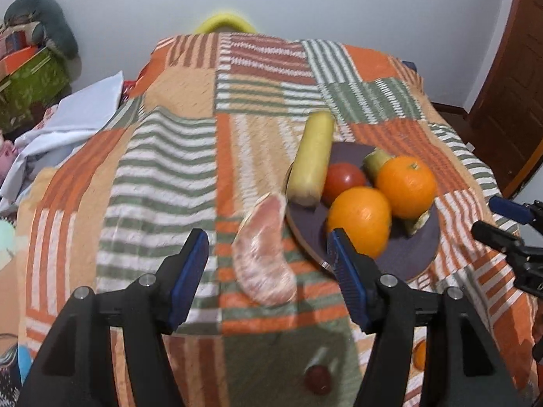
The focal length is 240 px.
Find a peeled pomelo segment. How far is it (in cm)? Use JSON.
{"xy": [265, 277], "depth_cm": 17.4}
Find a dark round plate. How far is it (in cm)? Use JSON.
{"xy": [406, 257], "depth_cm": 20.9}
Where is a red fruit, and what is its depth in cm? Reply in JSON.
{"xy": [343, 176], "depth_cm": 22.9}
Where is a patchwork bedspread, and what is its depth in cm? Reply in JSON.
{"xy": [206, 134], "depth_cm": 32.0}
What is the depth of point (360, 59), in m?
0.50
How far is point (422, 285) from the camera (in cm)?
19.4
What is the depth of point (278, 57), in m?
0.48
